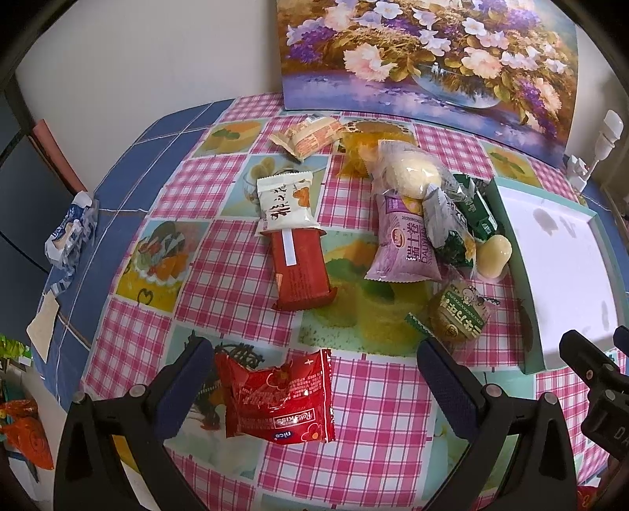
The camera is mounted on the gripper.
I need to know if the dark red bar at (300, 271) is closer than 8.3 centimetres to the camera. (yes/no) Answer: No.
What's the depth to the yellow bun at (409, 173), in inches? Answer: It's roughly 7.5 inches from the lens.
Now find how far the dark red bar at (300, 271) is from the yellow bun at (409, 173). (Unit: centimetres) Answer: roughly 12.9 centimetres
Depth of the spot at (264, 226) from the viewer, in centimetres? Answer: Estimated at 23.0 centimetres.
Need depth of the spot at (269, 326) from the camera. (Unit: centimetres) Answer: 19.9 centimetres from the camera.
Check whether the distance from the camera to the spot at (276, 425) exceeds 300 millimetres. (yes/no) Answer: No.
